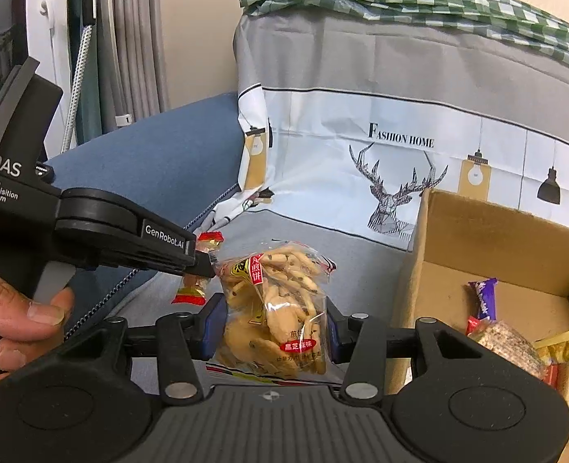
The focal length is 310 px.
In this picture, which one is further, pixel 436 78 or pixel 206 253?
pixel 436 78

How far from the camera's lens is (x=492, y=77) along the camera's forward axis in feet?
1.356

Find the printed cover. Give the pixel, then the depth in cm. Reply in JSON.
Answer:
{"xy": [398, 151], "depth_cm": 52.3}

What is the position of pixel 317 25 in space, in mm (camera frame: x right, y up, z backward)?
(69, 407, -507)

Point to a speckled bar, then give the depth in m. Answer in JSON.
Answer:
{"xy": [509, 342], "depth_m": 0.196}

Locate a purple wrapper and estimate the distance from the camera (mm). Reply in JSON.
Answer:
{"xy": [484, 297], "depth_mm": 275}

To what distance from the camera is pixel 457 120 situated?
46.3 centimetres

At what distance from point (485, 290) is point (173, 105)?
3.296 feet

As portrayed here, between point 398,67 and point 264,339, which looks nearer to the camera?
point 264,339

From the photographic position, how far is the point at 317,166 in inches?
22.79

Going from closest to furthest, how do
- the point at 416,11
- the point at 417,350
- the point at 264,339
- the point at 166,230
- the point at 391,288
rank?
the point at 417,350
the point at 264,339
the point at 166,230
the point at 391,288
the point at 416,11

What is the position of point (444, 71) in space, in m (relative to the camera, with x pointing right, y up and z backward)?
(0.295, 0.290, -0.449)

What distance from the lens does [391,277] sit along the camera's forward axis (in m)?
0.388

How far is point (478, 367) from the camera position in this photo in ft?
0.189

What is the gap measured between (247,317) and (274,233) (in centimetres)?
34.1

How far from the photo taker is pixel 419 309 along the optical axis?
0.999 ft

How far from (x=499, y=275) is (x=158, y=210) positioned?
1.470ft

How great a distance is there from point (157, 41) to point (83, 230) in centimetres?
96.2

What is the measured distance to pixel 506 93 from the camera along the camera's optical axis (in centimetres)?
41.0

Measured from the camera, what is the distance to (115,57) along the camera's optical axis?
1.964ft
